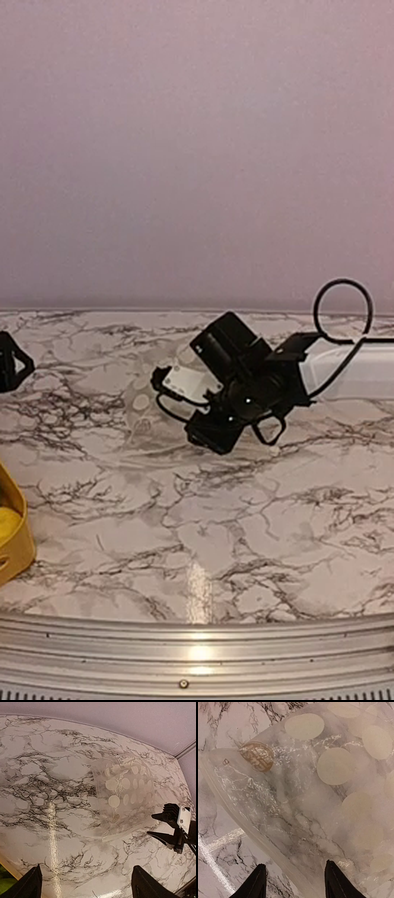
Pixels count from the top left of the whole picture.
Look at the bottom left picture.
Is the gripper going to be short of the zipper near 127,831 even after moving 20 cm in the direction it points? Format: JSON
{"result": true}

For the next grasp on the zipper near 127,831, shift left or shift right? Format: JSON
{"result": "right"}

